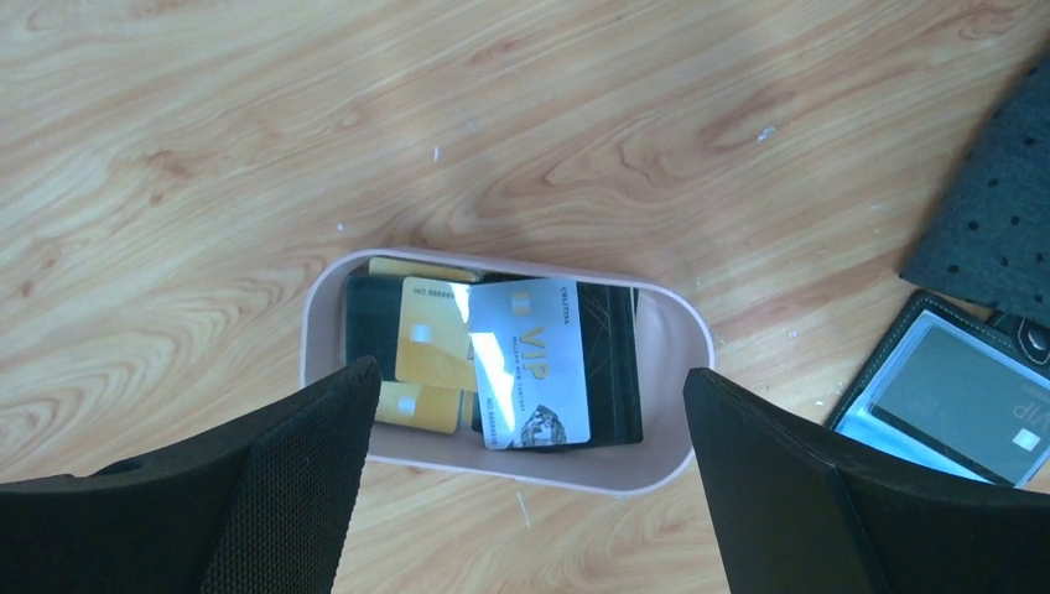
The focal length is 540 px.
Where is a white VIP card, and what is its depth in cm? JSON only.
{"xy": [526, 337], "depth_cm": 26.4}
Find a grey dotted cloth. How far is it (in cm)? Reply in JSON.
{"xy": [978, 260], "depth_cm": 24.1}
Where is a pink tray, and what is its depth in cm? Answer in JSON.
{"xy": [622, 470], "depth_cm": 26.3}
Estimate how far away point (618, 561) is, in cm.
30.4
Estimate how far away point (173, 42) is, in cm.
27.4
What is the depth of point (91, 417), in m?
0.310
